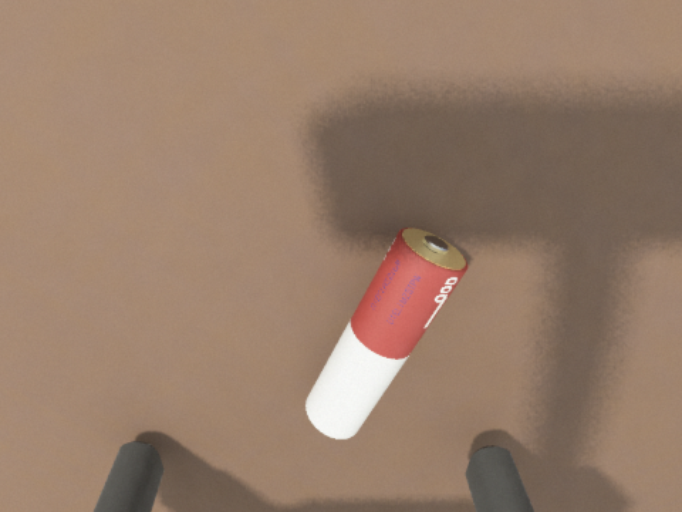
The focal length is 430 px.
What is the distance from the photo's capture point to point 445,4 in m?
0.068

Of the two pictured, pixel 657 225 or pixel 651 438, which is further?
pixel 651 438

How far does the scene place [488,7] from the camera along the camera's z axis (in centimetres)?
6.8

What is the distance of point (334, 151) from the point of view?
0.078m

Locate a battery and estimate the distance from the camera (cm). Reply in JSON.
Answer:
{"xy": [384, 330], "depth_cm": 8.4}

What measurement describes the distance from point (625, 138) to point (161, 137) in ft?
0.273

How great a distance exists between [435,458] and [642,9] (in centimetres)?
11.6

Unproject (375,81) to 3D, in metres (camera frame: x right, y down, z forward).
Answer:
(0.005, -0.029, 0.072)

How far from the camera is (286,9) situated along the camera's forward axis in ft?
0.215

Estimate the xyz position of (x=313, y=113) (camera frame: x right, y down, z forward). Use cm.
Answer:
(-0.5, -2.5, 7.4)

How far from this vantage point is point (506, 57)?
0.073 meters

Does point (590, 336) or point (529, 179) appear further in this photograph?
point (590, 336)

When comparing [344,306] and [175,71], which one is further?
[344,306]

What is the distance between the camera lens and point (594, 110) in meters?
0.079

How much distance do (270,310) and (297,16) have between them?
58 mm

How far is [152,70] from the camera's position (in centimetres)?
6.8

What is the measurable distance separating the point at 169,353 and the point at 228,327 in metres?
0.017

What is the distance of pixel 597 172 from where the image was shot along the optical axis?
0.085 meters
